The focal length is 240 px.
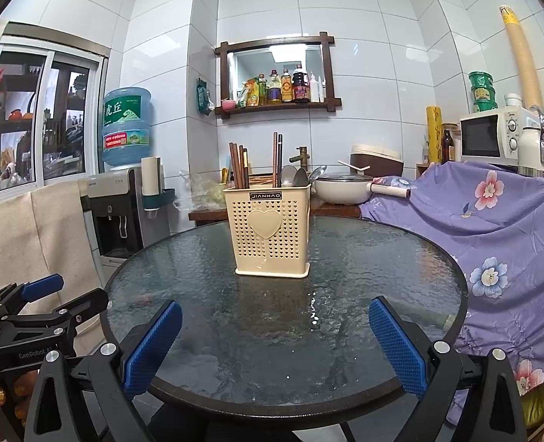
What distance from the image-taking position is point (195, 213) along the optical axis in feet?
3.533

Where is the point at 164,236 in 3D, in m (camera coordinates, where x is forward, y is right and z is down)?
(1.141, -0.564, 0.075)

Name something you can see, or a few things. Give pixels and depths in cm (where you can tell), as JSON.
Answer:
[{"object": "microwave", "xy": [494, 134]}, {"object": "water dispenser", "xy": [116, 212]}, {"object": "cream perforated utensil holder", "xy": [270, 233], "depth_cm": 38.5}, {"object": "round glass table", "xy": [372, 257]}, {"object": "white pot", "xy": [343, 193], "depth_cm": 96.7}]

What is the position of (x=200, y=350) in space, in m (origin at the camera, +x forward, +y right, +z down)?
(0.230, -0.083, 0.147)

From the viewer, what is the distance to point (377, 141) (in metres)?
1.291

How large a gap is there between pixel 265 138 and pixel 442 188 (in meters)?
1.044

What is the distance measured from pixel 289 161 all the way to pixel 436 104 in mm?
1108

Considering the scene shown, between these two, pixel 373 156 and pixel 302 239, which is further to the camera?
pixel 373 156

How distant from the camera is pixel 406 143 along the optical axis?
49.60 inches

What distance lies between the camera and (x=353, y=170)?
111.3 centimetres

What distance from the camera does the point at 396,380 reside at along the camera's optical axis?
0.157 meters

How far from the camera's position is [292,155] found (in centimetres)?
139.3

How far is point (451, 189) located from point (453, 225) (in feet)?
0.909

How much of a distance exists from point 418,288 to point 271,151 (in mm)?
1242

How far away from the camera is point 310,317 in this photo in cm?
28.9

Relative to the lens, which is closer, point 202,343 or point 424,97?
point 202,343

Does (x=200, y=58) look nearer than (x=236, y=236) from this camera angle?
No

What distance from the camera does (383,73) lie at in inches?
45.99
